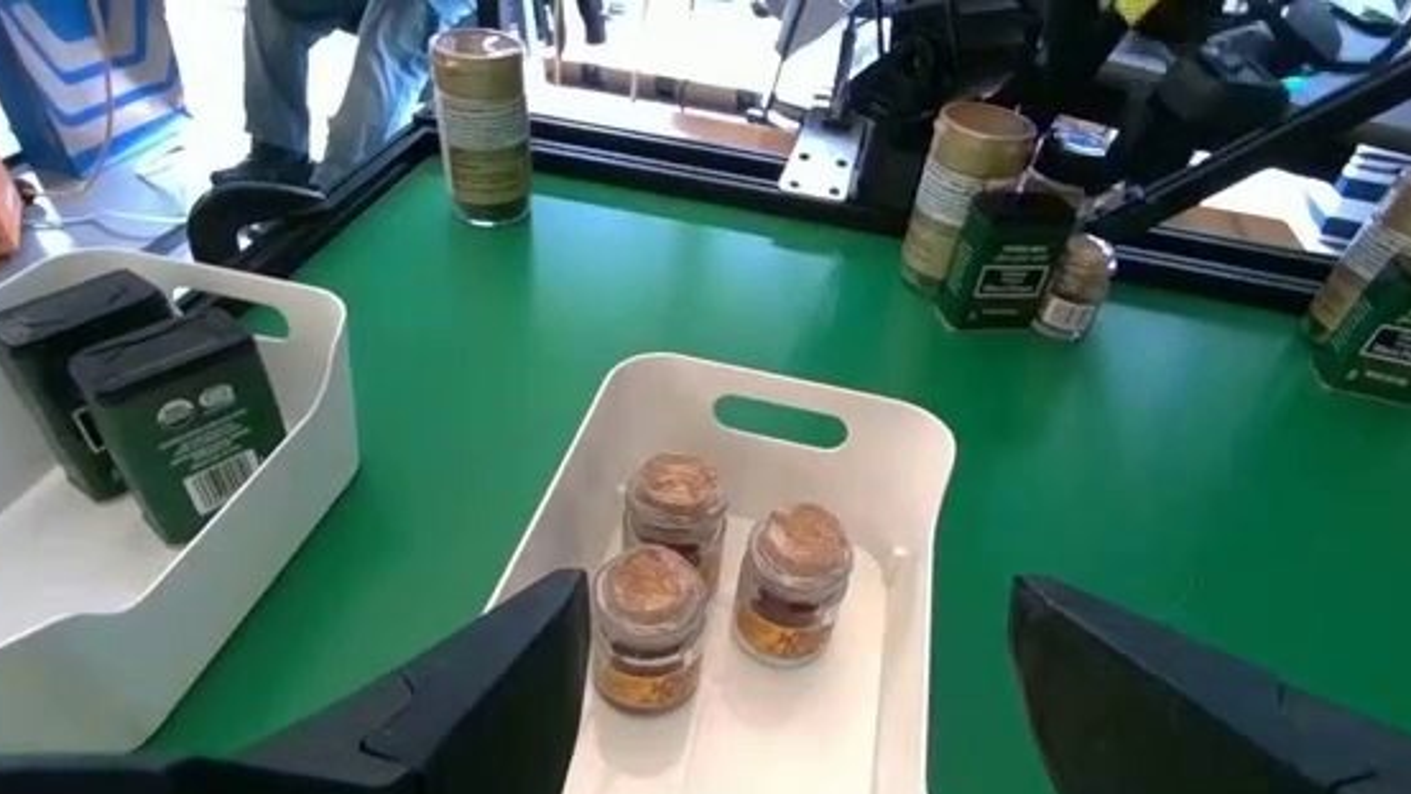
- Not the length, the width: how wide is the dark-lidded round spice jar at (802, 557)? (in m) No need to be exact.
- 0.04 meters
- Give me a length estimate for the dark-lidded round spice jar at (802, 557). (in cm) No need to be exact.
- 6 centimeters
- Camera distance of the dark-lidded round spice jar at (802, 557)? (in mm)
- 295 millimeters
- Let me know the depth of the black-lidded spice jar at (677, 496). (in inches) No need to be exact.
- 12 inches
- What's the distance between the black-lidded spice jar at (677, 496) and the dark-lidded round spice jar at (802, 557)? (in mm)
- 52 millimeters
